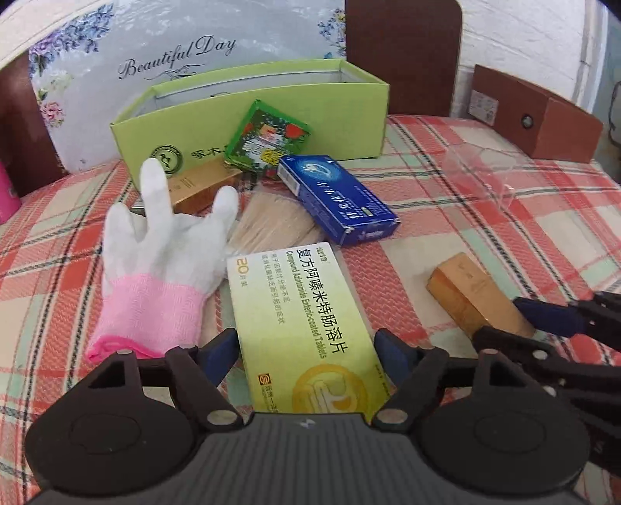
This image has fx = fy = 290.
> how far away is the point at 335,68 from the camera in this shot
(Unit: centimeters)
34.2 cm
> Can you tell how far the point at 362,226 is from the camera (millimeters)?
198 mm
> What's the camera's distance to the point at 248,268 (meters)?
0.153 m
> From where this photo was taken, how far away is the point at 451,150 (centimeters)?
31.7 cm
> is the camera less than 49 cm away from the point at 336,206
Yes
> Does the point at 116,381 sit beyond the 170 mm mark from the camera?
No
